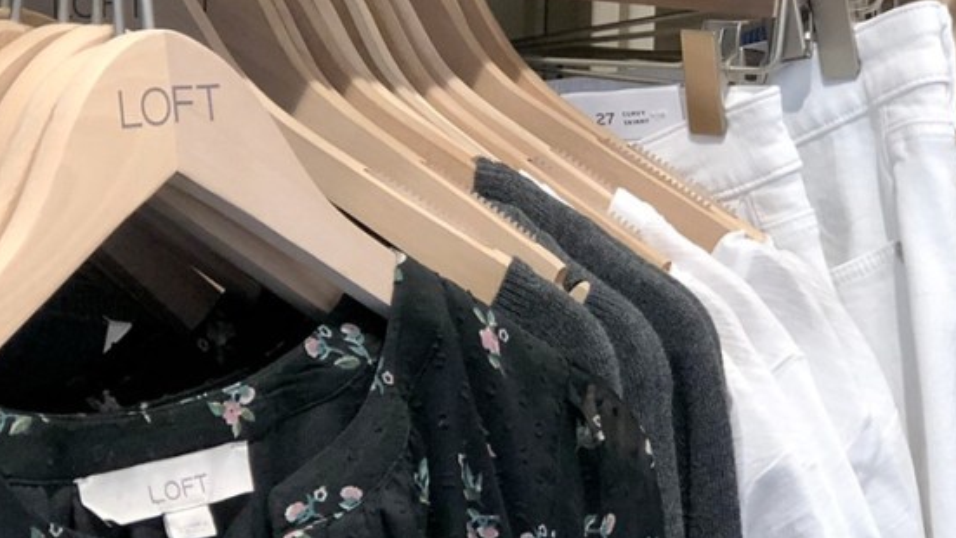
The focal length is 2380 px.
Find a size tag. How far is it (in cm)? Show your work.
Location: (169, 485)
Edges: (82, 504), (250, 467)
Apparent size = √((250 - 82)² + (504 - 467)²) = 172 px
Physical size ≈ 7.6 cm
Distance = focal length · physical size / apparent size = 2380 · 7.6 / 172 = 105.2 cm
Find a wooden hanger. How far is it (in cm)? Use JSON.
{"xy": [127, 176], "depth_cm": 96.1}
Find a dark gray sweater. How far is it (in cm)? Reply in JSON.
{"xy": [694, 495], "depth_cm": 116.5}
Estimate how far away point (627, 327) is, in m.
1.122
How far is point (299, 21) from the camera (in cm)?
124.6
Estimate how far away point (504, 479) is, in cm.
107.3
